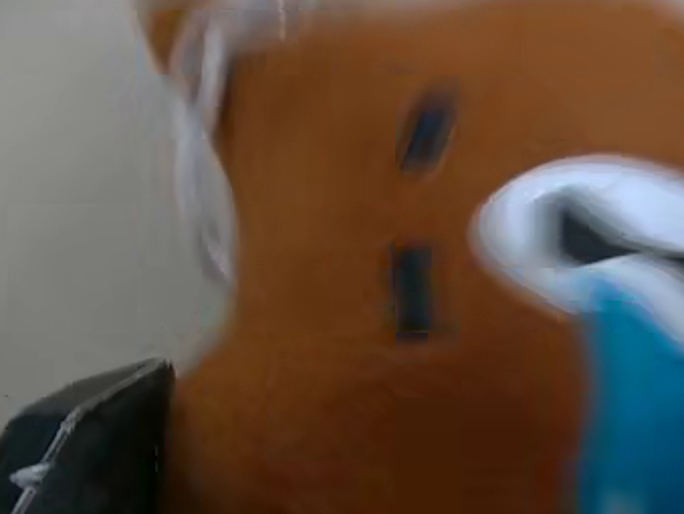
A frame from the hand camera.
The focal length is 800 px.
**The surface at (567, 299) from the surface at (303, 263), distance (centimetres)? Digits only.**
3.1

**how far apart the surface at (614, 462) and the surface at (555, 379)
(in centimetres) Digits only.**
1.0

**Find the brown plush toy. Give the pixel, then the depth in centimetres. Don't guess: give NOT_FOUND if it isn't shown.**
(477, 424), 8.0 centimeters

